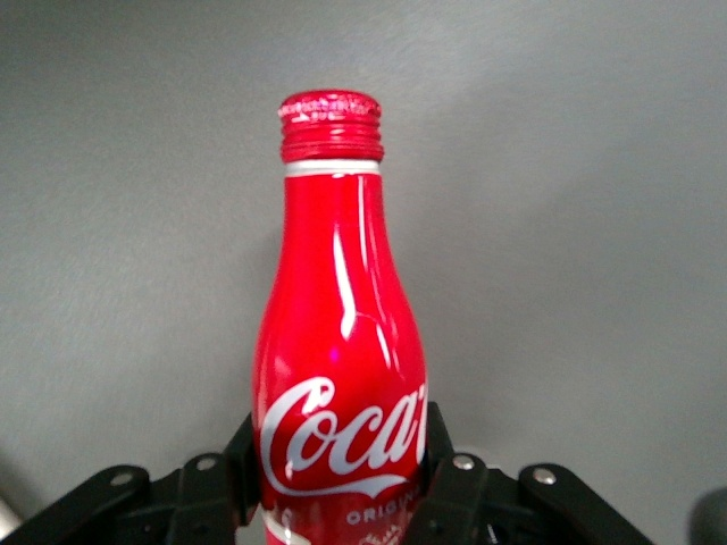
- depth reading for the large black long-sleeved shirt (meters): no large black long-sleeved shirt in this image
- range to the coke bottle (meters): 0.103
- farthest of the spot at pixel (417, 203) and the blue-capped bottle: no blue-capped bottle in this image
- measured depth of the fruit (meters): fruit not found
